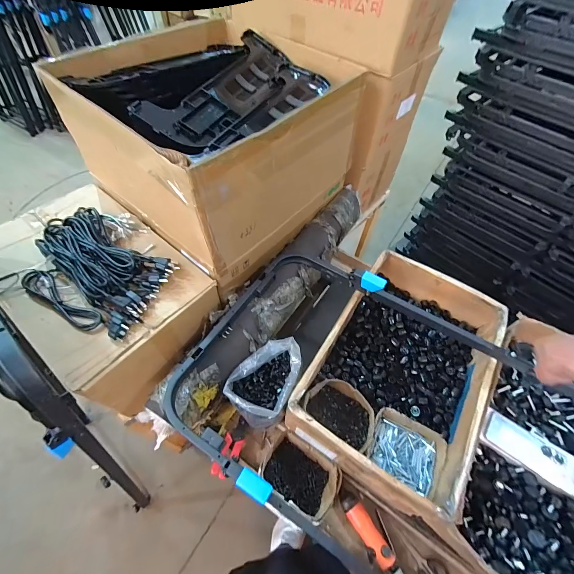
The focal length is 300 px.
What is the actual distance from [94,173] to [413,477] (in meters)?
1.080

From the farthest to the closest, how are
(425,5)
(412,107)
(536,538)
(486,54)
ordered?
(486,54) → (412,107) → (425,5) → (536,538)

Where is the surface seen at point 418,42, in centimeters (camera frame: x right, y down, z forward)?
(33.4, -62.1, 76.0)

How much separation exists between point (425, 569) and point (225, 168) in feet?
2.956

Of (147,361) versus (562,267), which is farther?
(562,267)

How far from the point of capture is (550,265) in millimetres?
1205

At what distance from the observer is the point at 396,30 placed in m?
0.676

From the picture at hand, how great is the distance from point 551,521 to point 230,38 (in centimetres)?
145.8

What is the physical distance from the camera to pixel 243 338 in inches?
26.90

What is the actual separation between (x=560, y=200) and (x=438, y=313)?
72.4cm

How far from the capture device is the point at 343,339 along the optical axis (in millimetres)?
821

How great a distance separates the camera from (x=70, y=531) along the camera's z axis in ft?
3.533

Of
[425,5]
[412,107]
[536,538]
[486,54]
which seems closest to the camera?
[536,538]

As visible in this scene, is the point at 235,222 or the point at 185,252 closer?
the point at 235,222

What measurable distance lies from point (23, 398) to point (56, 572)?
1.046 metres

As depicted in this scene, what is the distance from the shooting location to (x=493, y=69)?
1097mm

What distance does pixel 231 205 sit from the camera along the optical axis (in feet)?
1.904

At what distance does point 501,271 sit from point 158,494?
5.750ft

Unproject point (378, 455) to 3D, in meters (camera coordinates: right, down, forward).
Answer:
(0.205, 0.379, 0.673)

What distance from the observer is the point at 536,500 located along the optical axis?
0.629m

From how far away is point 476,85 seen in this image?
3.778 feet

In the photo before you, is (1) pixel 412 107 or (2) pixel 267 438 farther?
(1) pixel 412 107

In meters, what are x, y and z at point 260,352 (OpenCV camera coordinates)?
(-0.060, 0.150, 0.688)
